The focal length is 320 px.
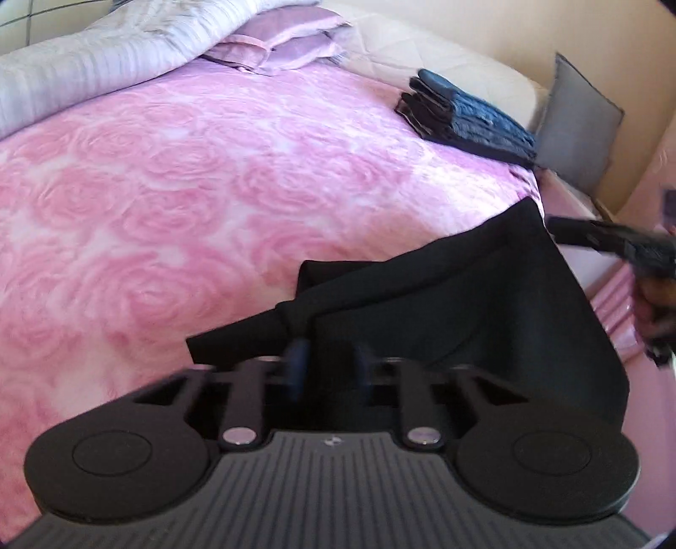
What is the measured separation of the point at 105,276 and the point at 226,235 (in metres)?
0.106

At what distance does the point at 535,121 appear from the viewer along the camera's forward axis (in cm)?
75.0

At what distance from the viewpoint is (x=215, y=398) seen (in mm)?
83

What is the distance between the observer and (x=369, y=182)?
1.230ft

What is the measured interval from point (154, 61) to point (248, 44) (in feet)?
0.788

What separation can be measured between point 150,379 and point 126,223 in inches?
5.85

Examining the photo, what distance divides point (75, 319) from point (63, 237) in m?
0.092

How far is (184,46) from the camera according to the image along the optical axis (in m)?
0.480

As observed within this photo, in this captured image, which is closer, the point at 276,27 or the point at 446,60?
the point at 276,27

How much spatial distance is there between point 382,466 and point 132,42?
0.704 metres

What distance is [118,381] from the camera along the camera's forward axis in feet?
0.468

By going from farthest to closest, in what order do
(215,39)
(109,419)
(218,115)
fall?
(215,39) → (218,115) → (109,419)

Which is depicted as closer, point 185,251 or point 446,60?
point 185,251

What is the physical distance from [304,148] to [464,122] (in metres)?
0.373

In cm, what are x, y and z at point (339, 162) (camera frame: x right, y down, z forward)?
(0.9, -14.0, 39.4)

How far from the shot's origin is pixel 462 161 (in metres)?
0.546

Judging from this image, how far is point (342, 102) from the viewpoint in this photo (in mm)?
600

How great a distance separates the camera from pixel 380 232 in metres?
0.308

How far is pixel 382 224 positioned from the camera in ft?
1.046

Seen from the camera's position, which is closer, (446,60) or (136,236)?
(136,236)

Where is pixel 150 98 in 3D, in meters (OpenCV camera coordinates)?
(-0.316, -0.298, 0.417)

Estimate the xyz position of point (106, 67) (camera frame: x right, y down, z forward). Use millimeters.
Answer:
(-399, -357, 357)

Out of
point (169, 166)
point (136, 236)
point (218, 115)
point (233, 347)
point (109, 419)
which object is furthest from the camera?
point (218, 115)
